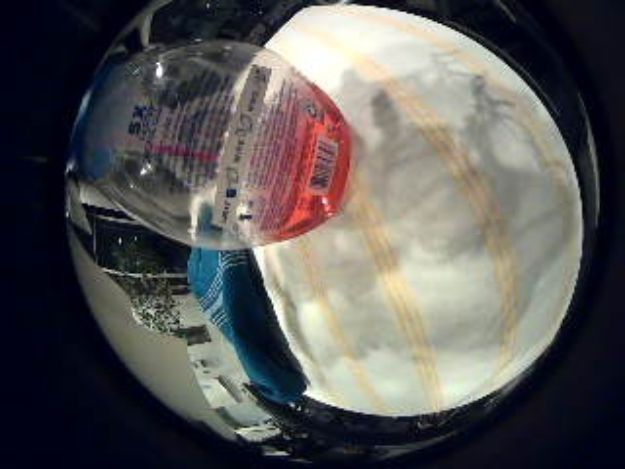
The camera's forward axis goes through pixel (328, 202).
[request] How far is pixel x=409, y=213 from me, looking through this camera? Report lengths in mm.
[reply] 82 mm
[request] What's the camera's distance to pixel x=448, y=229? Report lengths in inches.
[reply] 2.7 in
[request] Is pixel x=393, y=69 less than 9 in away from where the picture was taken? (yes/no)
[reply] yes
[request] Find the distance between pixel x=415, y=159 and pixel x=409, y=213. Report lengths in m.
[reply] 0.034 m
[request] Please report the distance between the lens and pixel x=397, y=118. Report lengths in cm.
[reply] 9.2 cm
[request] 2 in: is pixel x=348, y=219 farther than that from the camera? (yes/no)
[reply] yes
